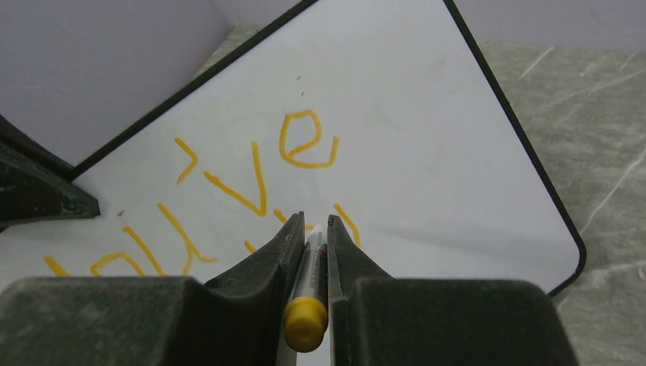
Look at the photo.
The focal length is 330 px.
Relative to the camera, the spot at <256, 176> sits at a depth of 227 mm.
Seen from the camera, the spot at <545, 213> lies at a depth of 256 mm.
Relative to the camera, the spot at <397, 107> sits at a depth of 229 mm.
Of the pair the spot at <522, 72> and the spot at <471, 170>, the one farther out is the spot at <522, 72>.
